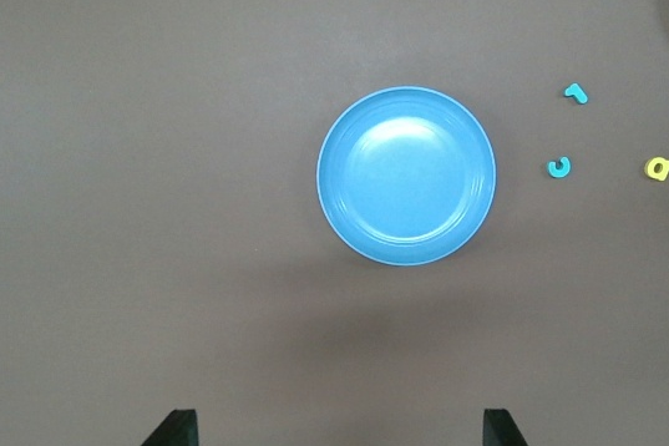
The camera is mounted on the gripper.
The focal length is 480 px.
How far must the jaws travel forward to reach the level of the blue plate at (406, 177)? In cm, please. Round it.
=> 39 cm.
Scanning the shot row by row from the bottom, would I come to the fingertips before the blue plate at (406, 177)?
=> Yes.
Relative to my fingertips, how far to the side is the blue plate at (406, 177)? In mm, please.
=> 48 mm to the right.
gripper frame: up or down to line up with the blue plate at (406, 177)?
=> Up.
